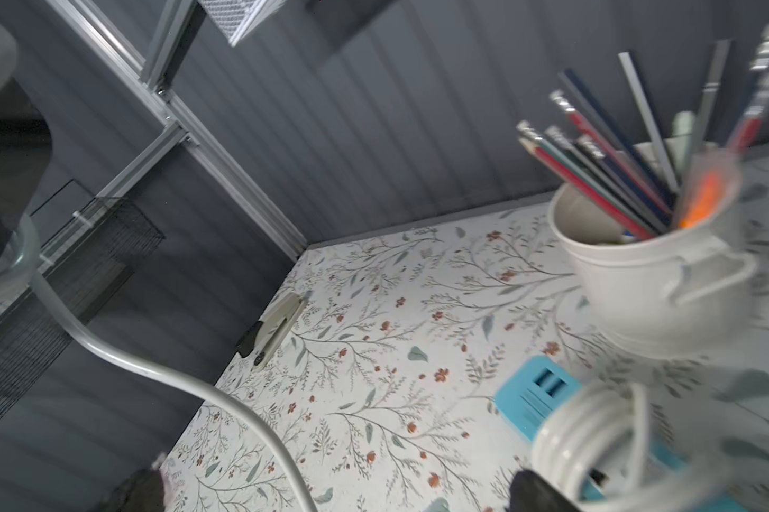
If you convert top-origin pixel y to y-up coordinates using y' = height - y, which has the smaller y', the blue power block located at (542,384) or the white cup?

the blue power block

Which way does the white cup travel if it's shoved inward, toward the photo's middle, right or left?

left

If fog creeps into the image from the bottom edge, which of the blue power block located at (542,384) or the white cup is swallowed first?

the blue power block

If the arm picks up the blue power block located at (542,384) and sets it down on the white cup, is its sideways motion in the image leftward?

no

